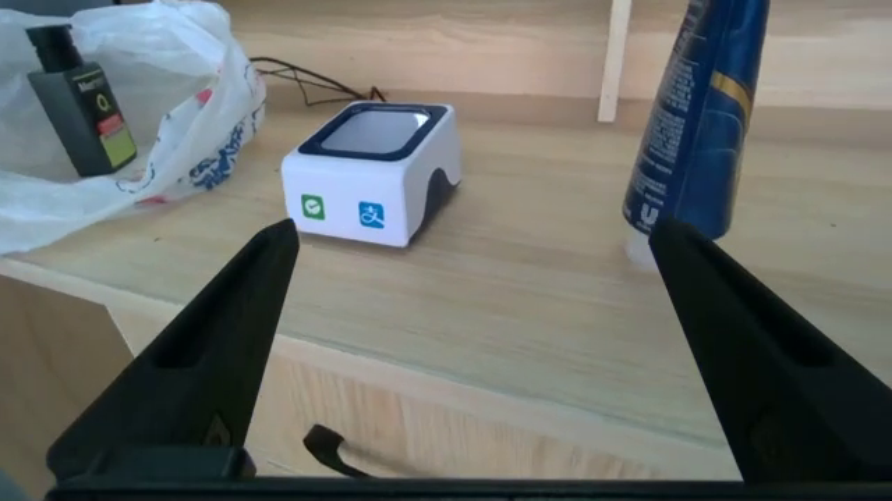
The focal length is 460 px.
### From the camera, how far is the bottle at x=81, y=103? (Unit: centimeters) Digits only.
43.4

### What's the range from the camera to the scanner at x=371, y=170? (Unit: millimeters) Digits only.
287

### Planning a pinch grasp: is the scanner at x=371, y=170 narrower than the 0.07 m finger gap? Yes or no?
No

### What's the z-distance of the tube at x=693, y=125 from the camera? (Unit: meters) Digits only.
0.209

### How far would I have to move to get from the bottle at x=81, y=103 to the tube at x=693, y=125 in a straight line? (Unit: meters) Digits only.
0.522

